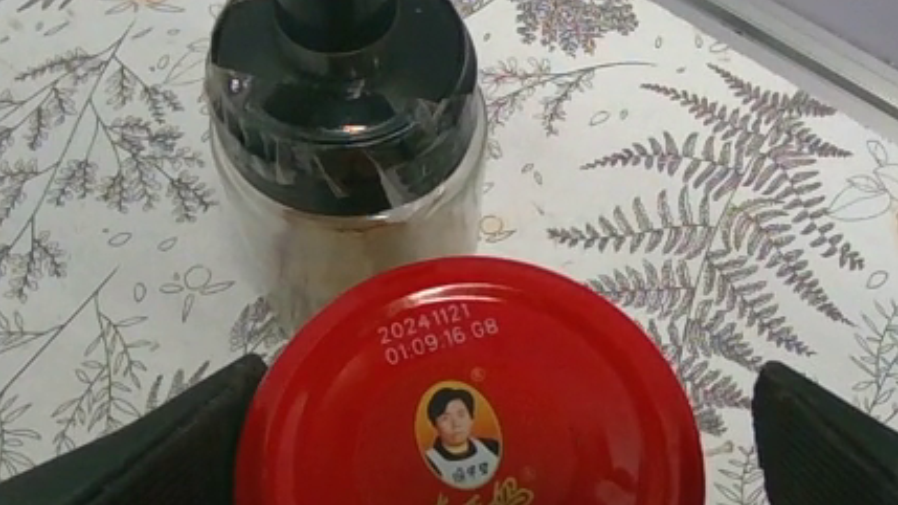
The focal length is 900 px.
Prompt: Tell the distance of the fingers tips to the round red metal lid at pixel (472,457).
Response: The round red metal lid at pixel (472,457) is 2.8cm away.

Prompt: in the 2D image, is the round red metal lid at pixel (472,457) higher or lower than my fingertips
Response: The round red metal lid at pixel (472,457) is lower in the 2D image.

